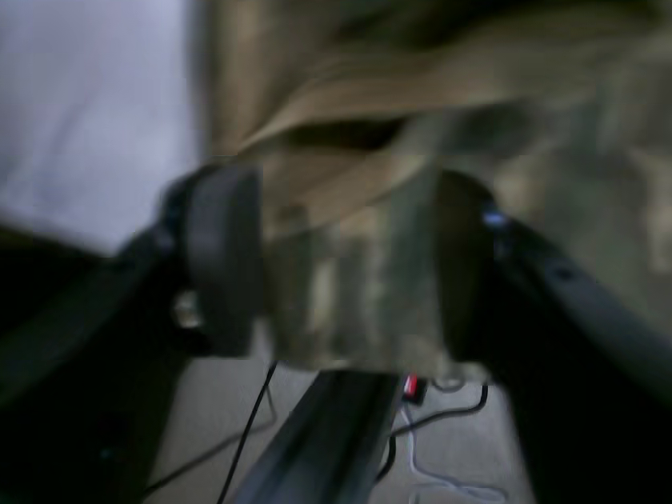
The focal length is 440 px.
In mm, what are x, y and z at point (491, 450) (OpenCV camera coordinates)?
(342, 437, 973)

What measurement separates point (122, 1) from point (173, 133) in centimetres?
7.4

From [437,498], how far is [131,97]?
3.579 feet

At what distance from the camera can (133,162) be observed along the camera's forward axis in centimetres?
25.8

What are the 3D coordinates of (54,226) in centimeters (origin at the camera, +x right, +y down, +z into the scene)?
(-18.4, -1.7, 28.8)

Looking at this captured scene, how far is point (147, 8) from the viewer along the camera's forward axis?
22.9 cm

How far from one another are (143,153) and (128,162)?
0.01 metres

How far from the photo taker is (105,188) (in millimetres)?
268

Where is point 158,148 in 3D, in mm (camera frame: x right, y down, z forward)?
(-101, -59, 250)

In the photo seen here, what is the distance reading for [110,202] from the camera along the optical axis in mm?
270

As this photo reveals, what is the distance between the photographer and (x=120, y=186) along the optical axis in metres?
0.27

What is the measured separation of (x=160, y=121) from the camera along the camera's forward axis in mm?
245

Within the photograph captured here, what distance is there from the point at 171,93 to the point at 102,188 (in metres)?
0.08

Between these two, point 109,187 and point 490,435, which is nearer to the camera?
point 109,187

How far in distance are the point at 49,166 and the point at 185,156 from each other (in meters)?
0.10

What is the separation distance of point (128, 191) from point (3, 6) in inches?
5.23

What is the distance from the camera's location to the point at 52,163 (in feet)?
0.91

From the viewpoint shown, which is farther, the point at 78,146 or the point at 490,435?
the point at 490,435

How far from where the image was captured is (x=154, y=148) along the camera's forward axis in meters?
0.25

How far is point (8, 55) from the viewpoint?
0.26m
